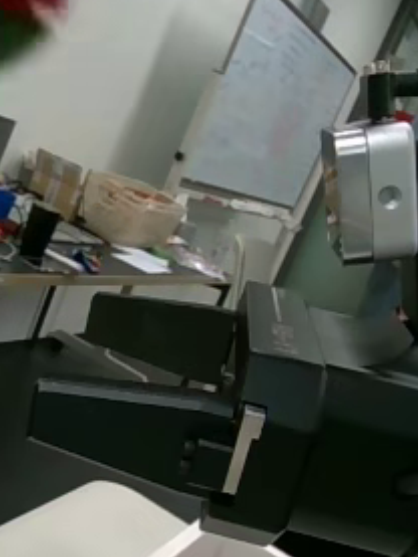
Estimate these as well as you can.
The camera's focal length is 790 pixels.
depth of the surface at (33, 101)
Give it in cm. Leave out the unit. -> 287.6
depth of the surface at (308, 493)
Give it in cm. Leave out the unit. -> 25.4
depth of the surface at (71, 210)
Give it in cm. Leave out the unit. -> 287.0
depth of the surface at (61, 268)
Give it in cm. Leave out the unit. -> 220.4
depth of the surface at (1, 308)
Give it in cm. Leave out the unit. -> 334.6
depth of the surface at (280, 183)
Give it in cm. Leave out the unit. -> 467.6
